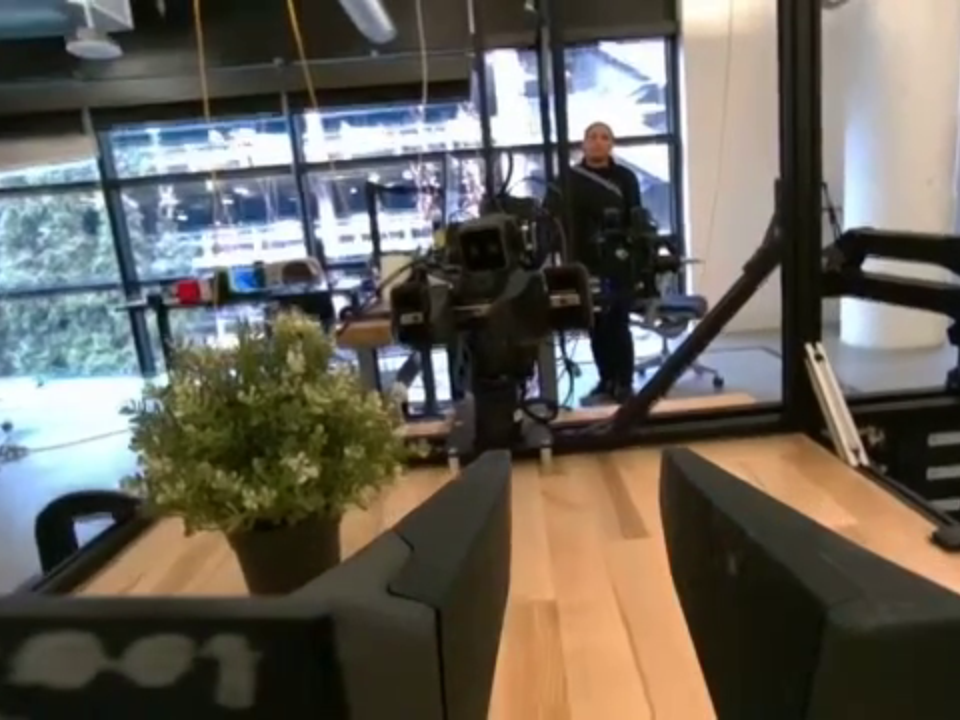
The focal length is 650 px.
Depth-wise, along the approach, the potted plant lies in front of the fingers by 27.9 cm.
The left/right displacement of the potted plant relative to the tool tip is 18.2 cm to the left.
